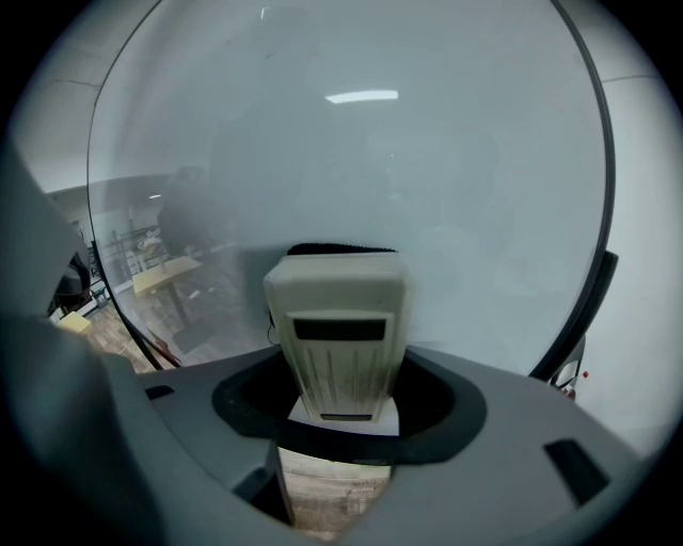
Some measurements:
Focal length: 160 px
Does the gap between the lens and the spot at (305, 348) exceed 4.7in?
no
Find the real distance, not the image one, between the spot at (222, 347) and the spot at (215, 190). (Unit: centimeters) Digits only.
12.9
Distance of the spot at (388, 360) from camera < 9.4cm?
yes
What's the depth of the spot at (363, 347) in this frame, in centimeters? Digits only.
6.4
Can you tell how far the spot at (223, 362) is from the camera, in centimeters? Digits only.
5.3
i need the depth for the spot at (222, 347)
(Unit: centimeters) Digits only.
11.6
